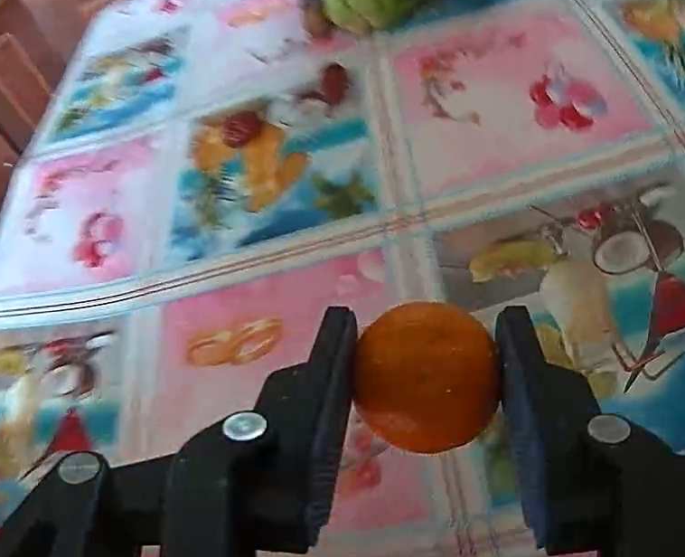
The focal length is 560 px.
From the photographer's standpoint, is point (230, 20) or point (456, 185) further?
point (230, 20)

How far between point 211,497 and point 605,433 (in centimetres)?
5.8

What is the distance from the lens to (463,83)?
0.295 m

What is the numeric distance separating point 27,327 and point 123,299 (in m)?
0.074

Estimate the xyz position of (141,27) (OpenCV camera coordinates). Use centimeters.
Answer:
(-20.2, -23.0, 47.3)

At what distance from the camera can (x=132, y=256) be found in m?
0.308

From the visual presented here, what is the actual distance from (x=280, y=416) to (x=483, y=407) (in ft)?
0.138

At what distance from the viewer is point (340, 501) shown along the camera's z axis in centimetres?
20.1

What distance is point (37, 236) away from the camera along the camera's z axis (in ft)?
1.124

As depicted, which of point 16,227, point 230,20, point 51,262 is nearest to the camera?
point 51,262

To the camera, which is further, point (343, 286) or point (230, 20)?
point (230, 20)

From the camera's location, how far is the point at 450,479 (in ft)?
0.627

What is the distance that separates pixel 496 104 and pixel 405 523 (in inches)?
8.34

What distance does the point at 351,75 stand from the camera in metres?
0.331

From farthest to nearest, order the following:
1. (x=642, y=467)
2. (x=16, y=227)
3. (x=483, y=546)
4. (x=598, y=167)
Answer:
(x=16, y=227) > (x=598, y=167) > (x=483, y=546) > (x=642, y=467)

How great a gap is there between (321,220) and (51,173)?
23.9 cm

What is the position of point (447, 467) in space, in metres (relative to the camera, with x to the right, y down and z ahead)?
(0.036, 0.070, 0.194)

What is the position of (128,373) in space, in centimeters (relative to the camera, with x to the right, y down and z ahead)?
(-10.8, 5.1, 26.4)

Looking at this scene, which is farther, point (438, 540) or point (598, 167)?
point (598, 167)

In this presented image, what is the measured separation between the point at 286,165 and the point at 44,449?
0.207m

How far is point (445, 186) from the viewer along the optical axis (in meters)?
0.260

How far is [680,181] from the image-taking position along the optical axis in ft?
0.707

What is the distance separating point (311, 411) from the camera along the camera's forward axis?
9.2 centimetres
